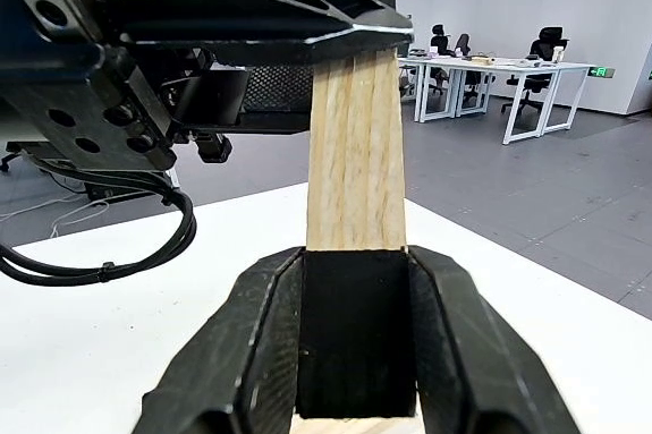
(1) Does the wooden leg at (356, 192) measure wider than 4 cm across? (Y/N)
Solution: N
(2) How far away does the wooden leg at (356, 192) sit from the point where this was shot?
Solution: around 4.0 in
